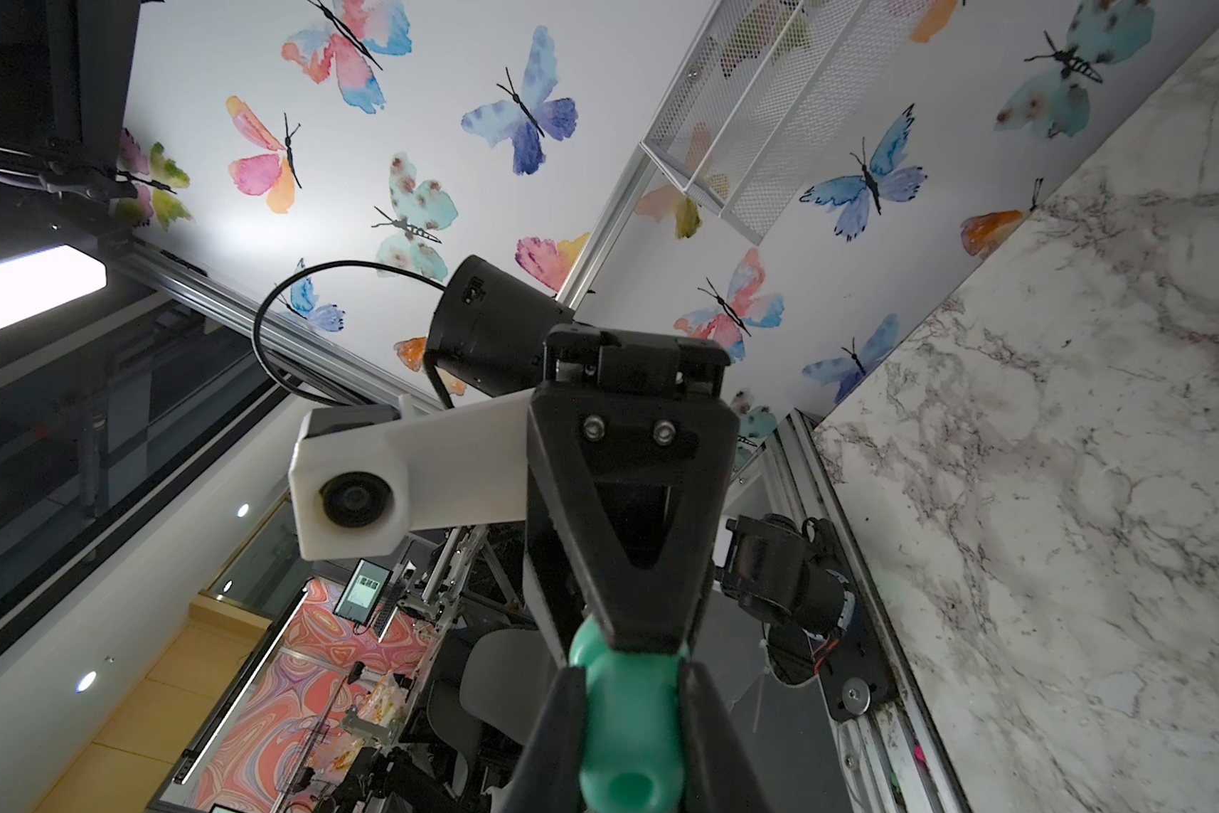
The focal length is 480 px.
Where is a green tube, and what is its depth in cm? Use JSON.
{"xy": [632, 748], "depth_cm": 7.3}
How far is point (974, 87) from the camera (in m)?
0.519
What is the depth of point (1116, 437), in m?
0.362
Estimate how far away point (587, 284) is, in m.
0.599
